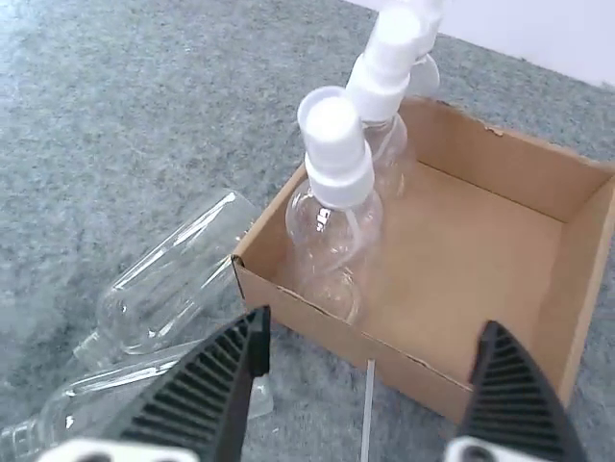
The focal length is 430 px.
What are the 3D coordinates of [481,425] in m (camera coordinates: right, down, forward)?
(0.032, 0.037, 0.083)

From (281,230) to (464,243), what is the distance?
0.383ft

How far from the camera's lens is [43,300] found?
0.24 metres

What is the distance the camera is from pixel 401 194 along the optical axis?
28.8 cm

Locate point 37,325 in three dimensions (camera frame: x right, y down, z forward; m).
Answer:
(-0.150, 0.051, 0.234)

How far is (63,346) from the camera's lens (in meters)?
0.23

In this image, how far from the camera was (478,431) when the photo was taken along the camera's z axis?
0.268 feet

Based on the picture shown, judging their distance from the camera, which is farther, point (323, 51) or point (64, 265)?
point (323, 51)

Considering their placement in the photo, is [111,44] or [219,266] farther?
[111,44]

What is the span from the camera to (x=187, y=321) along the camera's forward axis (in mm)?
237

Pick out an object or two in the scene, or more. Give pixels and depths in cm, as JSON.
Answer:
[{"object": "thin white tube", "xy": [368, 414], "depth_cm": 21.1}]

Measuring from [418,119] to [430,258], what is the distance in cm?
9.3

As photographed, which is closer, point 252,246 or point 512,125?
point 252,246

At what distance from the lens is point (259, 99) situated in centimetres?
33.9

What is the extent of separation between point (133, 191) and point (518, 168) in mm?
249

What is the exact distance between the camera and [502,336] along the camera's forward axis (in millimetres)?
110

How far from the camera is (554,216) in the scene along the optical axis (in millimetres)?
285

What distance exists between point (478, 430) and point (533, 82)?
35.5 centimetres
